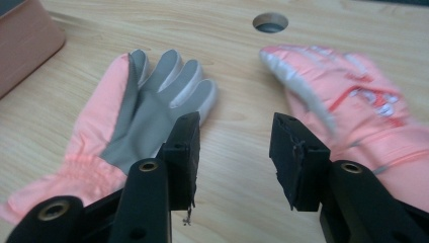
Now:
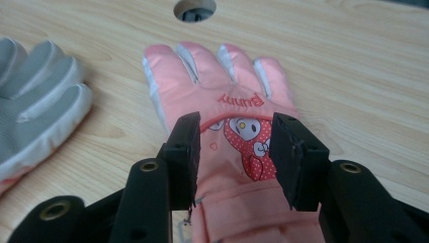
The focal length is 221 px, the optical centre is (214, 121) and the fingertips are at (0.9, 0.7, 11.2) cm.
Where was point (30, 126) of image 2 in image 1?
[180, 110]
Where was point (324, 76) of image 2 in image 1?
[397, 65]
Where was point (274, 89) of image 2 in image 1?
[372, 72]
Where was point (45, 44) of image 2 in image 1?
[170, 51]
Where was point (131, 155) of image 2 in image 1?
[256, 132]
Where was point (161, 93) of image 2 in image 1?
[302, 74]
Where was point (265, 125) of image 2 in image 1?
[379, 95]
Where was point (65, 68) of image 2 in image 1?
[194, 67]
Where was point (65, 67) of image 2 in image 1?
[194, 67]
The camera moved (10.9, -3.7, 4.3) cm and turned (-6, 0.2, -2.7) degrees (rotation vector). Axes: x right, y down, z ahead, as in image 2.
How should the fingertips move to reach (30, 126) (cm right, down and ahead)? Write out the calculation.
Match in image 1: (180, 110)
Lens distortion: small
Corrected for the turn = (180, 110) rotated by (6, -0.2, 2.7) degrees = (180, 85)
Shift in x = 180 - 30 = 150 px
Pixels from centre = 180 - 214 = -34 px
Depth = (focal length · move right - pixels from centre · move ahead) / shift = (221 · 10.9 - (-34) · 4.3) / 150 = (2408.9 - (-146.2)) / 150 = 2555.1 / 150 = 17.0 cm
Right of the camera ≈ -14.3 cm
Down from the camera ≈ 0.4 cm
From the fingertips = (right, down, depth) - fingertips = (-14.3, 0.4, 17.0) - (0.9, 0.7, 11.2) = (-15.2, -0.3, 5.8) cm
Between the fingers? no
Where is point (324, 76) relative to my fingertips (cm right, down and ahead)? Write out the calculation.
Match in image 1: (397, 65)
Lens distortion: small
Corrected for the turn = (397, 65) rotated by (6, -0.2, 2.7) degrees = (404, 49)
Shift in x = 404 - 324 = 80 px
Pixels from centre = 404 - 214 = 190 px
Depth = (focal length · move right - pixels from centre · move ahead) / shift = (221 · 10.9 - 190 · 4.3) / 80 = (2408.9 - 817) / 80 = 1591.9 / 80 = 19.9 cm
Right of the camera = (x - centre x) · depth / focal length = (324 - 214) · 19.9 / 221 = 9.9 cm
Down from the camera = (y - centre y) · depth / focal length = (76 - 121) · 19.9 / 221 = -4.1 cm
From the fingertips = (right, down, depth) - fingertips = (9.9, -4.1, 19.9) - (0.9, 0.7, 11.2) = (9.0, -4.8, 8.7) cm
Between the fingers? no
